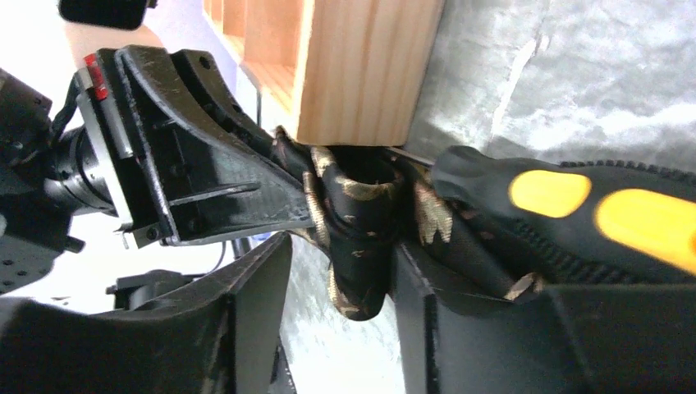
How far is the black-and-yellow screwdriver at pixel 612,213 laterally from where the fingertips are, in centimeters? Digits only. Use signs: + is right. 4.8
